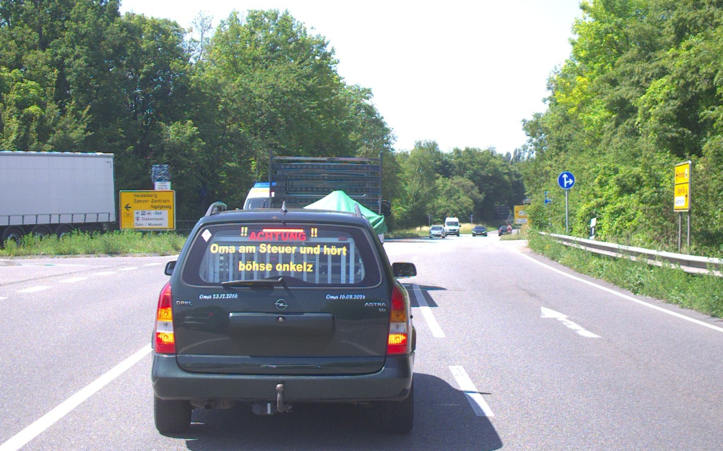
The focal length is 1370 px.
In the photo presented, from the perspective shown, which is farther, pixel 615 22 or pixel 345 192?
pixel 615 22

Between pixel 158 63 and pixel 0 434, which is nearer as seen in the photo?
pixel 0 434

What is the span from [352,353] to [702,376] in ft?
17.4

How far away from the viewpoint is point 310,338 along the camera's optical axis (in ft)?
26.0

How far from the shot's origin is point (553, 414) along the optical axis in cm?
980

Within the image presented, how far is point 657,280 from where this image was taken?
2359 centimetres

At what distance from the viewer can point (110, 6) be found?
72418 millimetres

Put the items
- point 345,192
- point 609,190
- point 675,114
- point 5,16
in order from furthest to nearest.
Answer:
point 5,16 > point 609,190 > point 675,114 > point 345,192

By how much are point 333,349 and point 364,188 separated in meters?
17.0

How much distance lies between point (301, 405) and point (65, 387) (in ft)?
12.0

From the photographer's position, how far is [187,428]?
27.9 feet

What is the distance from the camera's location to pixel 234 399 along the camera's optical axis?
7929 mm

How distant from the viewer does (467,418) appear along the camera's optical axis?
9557 mm

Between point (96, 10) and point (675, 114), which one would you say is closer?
point (675, 114)

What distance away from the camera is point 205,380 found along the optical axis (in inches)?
313

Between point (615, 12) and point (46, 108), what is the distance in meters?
27.1

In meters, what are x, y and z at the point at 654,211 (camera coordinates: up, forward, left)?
(0.37, 35.73, -7.66)

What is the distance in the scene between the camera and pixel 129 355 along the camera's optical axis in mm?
13273

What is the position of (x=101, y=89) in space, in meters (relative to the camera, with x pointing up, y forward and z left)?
(7.54, 76.06, 14.52)

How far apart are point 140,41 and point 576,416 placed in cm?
6618

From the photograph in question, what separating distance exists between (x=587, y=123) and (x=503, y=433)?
6049 cm

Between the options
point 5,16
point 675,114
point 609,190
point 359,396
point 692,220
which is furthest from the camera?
point 5,16

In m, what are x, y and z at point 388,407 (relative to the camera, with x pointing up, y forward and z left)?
(-1.15, 8.63, -0.17)
